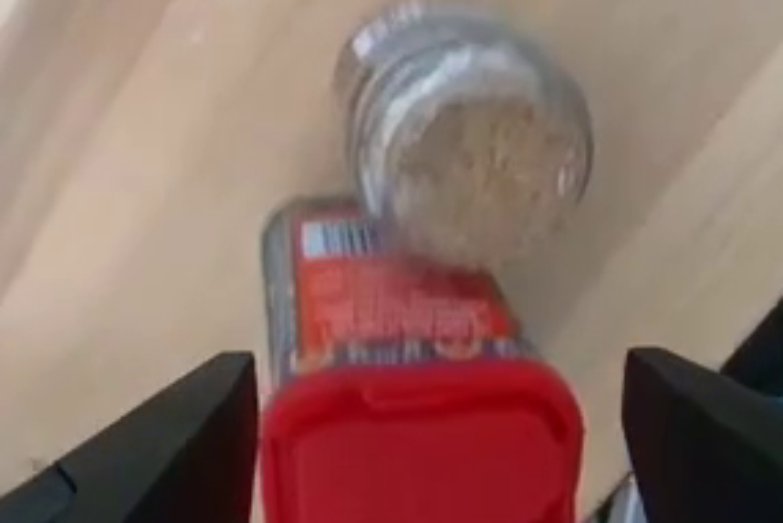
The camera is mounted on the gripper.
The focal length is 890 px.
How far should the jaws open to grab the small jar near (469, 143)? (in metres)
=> ~0.036 m
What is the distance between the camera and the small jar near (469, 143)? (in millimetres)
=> ~133 mm
